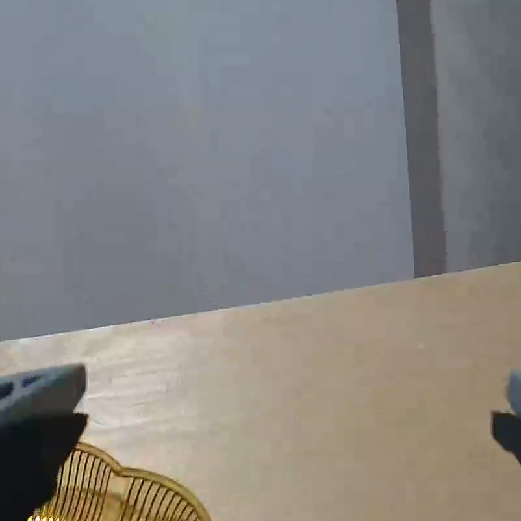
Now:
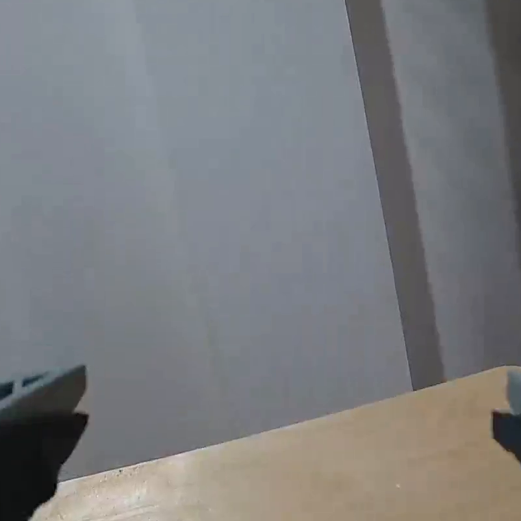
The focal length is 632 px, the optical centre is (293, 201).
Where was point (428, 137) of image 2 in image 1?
[458, 70]
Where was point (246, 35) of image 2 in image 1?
out of view
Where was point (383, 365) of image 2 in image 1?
hidden
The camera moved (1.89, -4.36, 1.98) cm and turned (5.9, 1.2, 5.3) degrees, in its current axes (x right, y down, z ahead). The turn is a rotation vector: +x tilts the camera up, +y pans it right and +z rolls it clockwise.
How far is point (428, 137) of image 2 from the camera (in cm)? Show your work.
In image 1: (458, 70)
Lens distortion: small
With the camera's turn undone = (458, 70) rotated by (-5.9, -1.2, -5.3) degrees = (432, 123)
Shift in y = 123 - 137 = -14 px
Pixels from centre = 123 - 201 = -78 px
Depth = (focal length × move down - pixels from centre × move ahead) / shift = (632 × (-4.36) - (-78) × 1.98) / (-14) = (-2755.52 - (-154.44)) / (-14) = -2601.08 / (-14) = 185.8 cm
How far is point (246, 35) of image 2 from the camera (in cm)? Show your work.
In image 1: out of view, so can't triangulate
Depth by eye ≈ 150.8 cm
